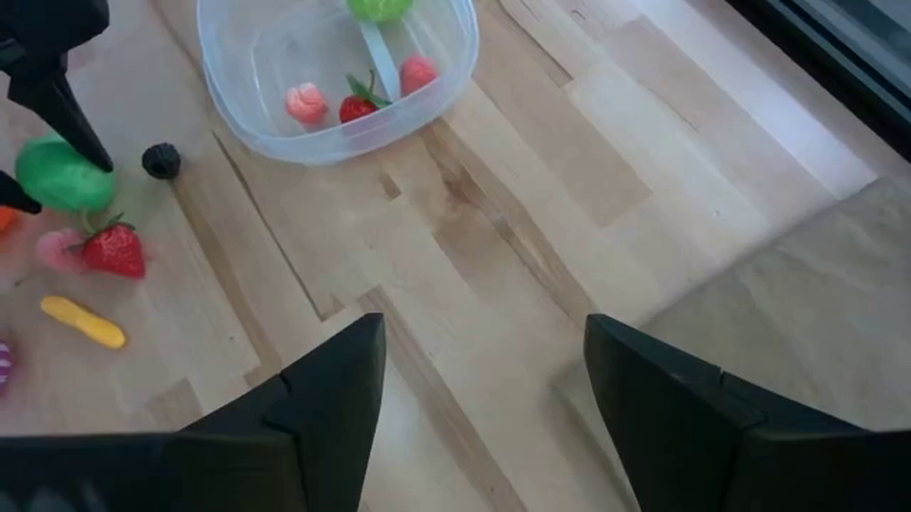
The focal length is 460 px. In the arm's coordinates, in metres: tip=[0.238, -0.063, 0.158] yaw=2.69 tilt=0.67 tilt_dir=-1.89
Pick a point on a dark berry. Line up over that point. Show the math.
Dark berry: pixel (160, 157)
Going straight down, the gripper lands at: (501, 375)
Offset right in the picture ≈ -0.227 m
Offset up in the picture ≈ 0.142 m
Picture right, in the arm's axes = (cos(yaw), sin(yaw)) = (cos(2.69), sin(2.69)) = (-0.900, 0.436)
Picture up, in the arm's axes = (-sin(yaw), cos(yaw)) = (-0.436, -0.900)
Move = offset right · picture right + offset up · picture up = -0.227 · (-0.900, 0.436) + 0.142 · (-0.436, -0.900) = (0.142, -0.227) m
Goal = tip + move = (0.238, -0.063) + (0.142, -0.227) = (0.380, -0.290) m
Distance to move = √(0.142² + (-0.227)²) = 0.268 m
Lined up before the move (within 0.02 m)? 0.268 ≥ 0.02, so no
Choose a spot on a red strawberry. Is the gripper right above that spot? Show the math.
Red strawberry: pixel (111, 249)
Going straight down, the gripper lands at: (501, 375)
Offset right in the picture ≈ -0.239 m
Offset up in the picture ≈ 0.074 m
Picture right, in the arm's axes = (cos(yaw), sin(yaw)) = (cos(2.69), sin(2.69)) = (-0.900, 0.436)
Picture up, in the arm's axes = (-sin(yaw), cos(yaw)) = (-0.436, -0.900)
Move = offset right · picture right + offset up · picture up = -0.239 · (-0.900, 0.436) + 0.074 · (-0.436, -0.900) = (0.183, -0.171) m
Goal = tip + move = (0.238, -0.063) + (0.183, -0.171) = (0.421, -0.234) m
Distance to move = √(0.183² + (-0.171)²) = 0.250 m
Lined up (within 0.02 m)? 0.250 ≥ 0.02, so no
